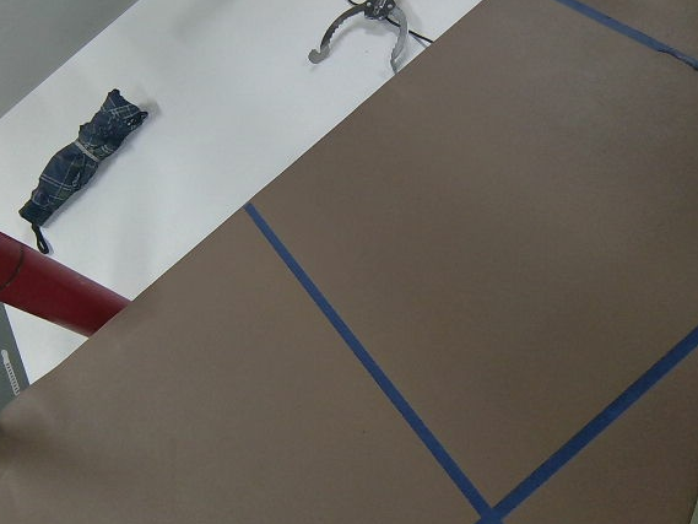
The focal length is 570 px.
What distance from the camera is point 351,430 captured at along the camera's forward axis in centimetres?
48.7

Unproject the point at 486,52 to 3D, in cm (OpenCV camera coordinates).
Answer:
(14.7, -22.4, 60.6)

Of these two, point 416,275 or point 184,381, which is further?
point 184,381

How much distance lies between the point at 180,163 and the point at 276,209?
0.309 metres

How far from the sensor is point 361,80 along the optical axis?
796 millimetres

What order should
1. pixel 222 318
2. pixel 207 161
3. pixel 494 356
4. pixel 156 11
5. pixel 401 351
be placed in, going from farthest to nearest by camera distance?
pixel 156 11 → pixel 207 161 → pixel 222 318 → pixel 401 351 → pixel 494 356

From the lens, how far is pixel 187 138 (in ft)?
2.877

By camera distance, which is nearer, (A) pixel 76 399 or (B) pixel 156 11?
(A) pixel 76 399

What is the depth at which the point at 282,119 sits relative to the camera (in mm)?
819

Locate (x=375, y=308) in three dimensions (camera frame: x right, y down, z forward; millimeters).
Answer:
(25, 43, 526)

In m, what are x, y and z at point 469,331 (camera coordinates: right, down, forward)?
(0.102, 0.060, 0.486)

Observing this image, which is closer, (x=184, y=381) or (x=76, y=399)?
(x=184, y=381)

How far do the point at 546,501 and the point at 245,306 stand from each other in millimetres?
324

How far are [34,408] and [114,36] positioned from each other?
747mm

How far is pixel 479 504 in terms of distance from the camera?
42.9 centimetres

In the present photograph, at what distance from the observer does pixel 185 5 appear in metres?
1.033

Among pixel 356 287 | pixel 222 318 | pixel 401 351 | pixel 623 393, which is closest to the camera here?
pixel 623 393

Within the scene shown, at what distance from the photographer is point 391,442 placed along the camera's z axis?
1.545 feet

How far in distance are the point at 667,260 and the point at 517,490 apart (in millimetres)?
216

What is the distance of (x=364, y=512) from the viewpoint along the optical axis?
45.5cm

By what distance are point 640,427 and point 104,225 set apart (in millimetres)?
753

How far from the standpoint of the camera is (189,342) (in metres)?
0.585

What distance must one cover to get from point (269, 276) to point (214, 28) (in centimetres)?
58.5
